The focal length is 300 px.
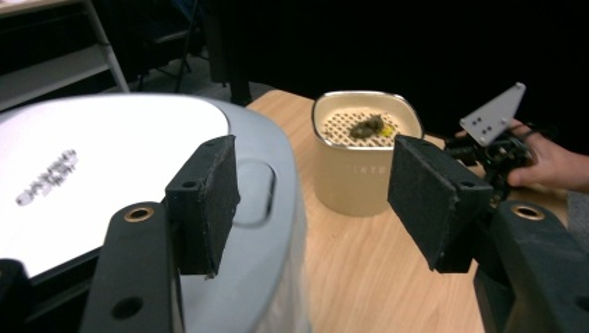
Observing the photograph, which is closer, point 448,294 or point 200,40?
point 448,294

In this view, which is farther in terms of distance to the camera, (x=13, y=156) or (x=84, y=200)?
(x=13, y=156)

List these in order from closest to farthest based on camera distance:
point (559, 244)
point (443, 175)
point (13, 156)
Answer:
point (559, 244) → point (443, 175) → point (13, 156)

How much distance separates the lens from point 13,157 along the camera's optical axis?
0.155m

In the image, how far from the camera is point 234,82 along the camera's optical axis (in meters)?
1.741

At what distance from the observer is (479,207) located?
7.6 centimetres

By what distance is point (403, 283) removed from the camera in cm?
36.4

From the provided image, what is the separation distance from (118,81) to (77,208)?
85.90 inches

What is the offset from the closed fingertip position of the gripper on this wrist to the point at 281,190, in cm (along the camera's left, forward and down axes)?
(1.6, 3.1, 0.9)

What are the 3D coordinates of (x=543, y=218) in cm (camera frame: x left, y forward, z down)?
(-5.7, 6.9, 1.2)

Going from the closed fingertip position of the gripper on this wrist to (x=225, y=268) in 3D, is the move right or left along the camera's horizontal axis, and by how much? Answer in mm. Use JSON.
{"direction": "left", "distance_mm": 35}

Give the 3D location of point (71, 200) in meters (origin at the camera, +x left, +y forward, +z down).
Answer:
(0.099, 0.133, 0.015)

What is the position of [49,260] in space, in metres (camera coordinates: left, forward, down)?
(0.091, 0.111, 0.035)

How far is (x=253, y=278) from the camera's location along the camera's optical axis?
0.110m

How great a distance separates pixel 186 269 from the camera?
8.1 cm

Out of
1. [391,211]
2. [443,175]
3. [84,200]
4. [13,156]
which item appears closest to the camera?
[443,175]

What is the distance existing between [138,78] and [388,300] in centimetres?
242.9

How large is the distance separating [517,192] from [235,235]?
1.692ft

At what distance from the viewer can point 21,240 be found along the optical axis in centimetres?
12.1

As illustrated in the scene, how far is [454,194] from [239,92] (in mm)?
1793

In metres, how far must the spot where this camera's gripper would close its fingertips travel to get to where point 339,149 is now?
0.256

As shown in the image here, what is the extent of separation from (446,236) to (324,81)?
1.423 metres

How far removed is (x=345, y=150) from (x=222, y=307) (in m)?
0.280

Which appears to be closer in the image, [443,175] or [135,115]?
[443,175]

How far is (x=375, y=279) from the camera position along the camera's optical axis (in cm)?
36.9

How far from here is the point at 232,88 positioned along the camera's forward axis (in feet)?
5.770

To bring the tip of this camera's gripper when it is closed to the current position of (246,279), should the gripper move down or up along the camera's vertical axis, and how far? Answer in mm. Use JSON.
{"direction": "down", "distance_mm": 39}
